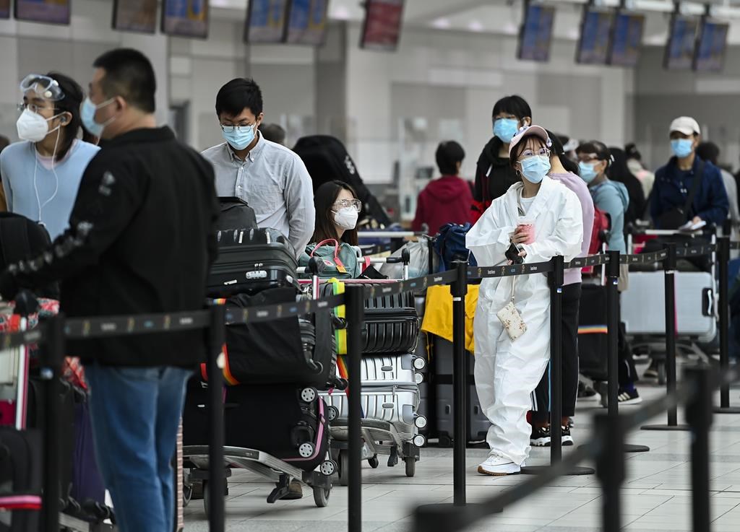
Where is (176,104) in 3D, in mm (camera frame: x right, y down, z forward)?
(-2698, -2259, 37812)

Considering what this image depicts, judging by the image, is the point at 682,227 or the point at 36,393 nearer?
the point at 36,393

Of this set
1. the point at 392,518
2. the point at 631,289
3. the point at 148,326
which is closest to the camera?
the point at 148,326

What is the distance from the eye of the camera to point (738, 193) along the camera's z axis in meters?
27.1

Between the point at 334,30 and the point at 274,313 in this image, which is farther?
the point at 334,30

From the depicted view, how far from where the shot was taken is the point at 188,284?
7633 mm

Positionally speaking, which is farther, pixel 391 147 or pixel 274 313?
pixel 391 147

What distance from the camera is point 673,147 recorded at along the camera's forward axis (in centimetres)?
2017

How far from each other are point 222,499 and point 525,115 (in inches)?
275

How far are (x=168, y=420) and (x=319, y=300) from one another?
1.08 meters

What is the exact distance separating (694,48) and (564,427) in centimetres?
3311

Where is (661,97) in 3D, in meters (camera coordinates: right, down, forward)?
(6.19, -3.59, 57.56)

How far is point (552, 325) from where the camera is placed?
12.2m

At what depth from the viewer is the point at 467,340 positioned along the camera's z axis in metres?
13.9

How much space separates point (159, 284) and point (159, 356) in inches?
7.8

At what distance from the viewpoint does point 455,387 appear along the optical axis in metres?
10.8

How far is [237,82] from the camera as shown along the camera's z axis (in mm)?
11648

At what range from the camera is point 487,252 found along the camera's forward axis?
12.5 m

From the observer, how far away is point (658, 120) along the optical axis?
57.5m

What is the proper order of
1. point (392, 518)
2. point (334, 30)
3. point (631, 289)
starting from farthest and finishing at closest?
point (334, 30), point (631, 289), point (392, 518)

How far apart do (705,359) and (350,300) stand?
1158cm

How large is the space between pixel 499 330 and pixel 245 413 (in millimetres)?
2077

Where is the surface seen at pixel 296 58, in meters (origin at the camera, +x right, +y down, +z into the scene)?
(-1.10, -3.12, 40.56)
